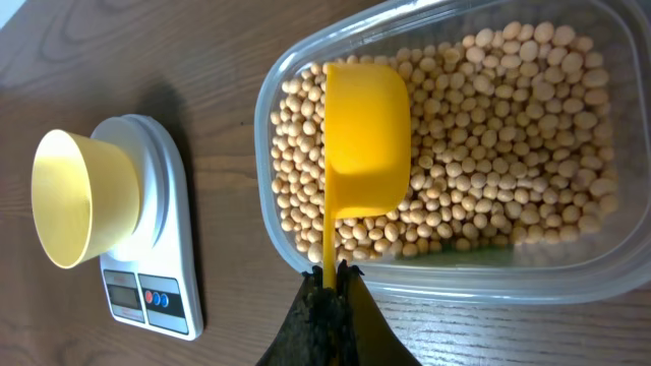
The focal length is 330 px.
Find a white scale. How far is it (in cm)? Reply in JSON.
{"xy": [148, 264], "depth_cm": 31.9}
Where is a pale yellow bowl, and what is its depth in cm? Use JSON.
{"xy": [103, 211], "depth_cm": 25.8}
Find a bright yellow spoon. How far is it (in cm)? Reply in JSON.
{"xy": [367, 133], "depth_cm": 11.4}
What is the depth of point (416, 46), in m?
0.147
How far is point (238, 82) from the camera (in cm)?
27.9
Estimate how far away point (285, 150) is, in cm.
16.7
